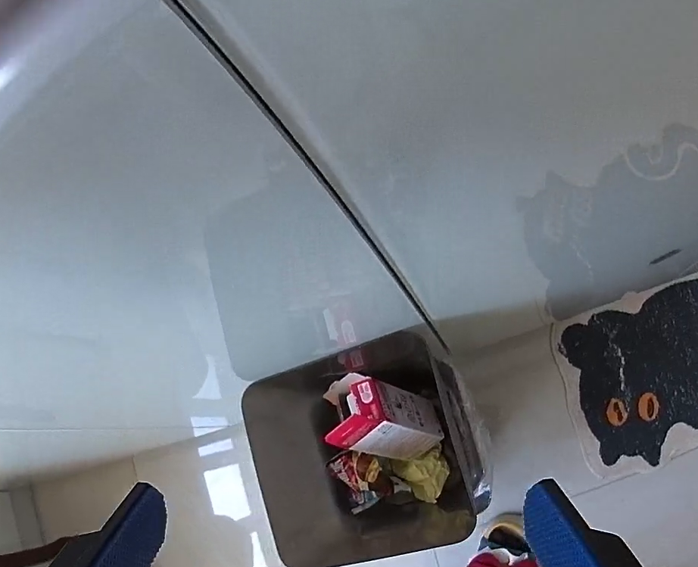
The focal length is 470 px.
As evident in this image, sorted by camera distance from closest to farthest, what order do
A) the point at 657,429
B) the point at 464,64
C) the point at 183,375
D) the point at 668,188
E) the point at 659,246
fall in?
1. the point at 464,64
2. the point at 668,188
3. the point at 183,375
4. the point at 659,246
5. the point at 657,429

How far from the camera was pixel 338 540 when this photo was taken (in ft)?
1.432

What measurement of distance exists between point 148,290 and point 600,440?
721 mm

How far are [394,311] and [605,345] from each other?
0.517m

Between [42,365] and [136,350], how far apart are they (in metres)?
0.063

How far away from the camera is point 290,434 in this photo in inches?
18.79

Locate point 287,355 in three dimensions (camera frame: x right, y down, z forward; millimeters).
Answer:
(-53, 61, 395)

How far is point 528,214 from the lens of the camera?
24.9 cm

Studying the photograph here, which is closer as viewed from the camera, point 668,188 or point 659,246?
point 668,188

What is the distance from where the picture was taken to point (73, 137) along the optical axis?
0.101m

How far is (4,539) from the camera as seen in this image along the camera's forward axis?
0.840 meters

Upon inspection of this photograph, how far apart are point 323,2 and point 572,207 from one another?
0.707 feet

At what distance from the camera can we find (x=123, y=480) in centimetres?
89.3

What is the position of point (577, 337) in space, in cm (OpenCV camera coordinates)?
(38.0, 7.8, 70.6)

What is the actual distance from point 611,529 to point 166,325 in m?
0.748

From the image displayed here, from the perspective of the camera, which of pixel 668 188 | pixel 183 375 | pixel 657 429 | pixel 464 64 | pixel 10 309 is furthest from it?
pixel 657 429

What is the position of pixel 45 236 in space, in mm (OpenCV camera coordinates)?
(-101, -20, 133)

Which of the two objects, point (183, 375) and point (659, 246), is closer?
point (183, 375)

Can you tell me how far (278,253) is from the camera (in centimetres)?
20.9

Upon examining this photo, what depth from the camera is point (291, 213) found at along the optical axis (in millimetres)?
180

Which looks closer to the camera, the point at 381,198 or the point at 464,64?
the point at 464,64

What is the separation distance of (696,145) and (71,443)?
2.366 feet

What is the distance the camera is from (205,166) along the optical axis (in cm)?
13.6
